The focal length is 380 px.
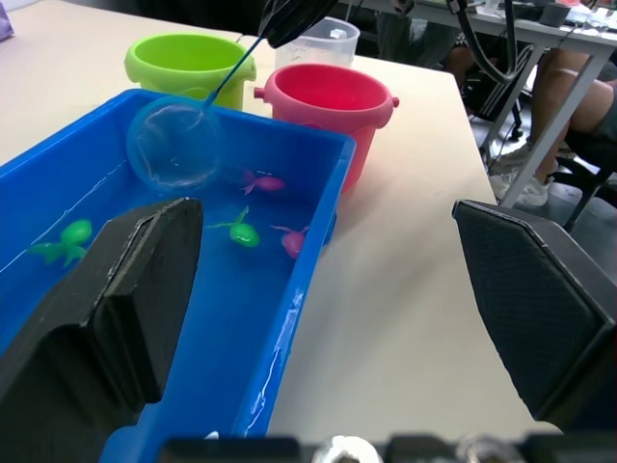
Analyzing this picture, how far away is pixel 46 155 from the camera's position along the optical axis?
0.227 meters

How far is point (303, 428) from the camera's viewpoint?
19.1cm

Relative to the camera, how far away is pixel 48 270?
235 mm

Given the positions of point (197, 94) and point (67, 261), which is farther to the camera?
point (197, 94)

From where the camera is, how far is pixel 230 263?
0.837ft

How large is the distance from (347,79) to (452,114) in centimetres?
24.2

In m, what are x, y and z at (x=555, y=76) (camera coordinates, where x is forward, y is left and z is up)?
(1.213, -0.814, 0.507)

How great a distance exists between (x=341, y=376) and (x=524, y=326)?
0.525ft

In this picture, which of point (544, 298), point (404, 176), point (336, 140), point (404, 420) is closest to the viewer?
point (544, 298)

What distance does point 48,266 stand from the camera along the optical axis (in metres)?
0.237

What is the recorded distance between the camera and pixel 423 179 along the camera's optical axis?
15.54 inches

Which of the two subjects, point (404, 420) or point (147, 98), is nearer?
point (404, 420)

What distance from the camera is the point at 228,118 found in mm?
281

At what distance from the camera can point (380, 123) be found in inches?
11.96

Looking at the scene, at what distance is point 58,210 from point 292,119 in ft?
0.569

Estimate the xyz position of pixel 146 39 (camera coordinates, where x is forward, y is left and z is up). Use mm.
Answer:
(345, 148, 178)

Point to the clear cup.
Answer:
[324, 41]

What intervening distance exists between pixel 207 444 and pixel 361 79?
361mm
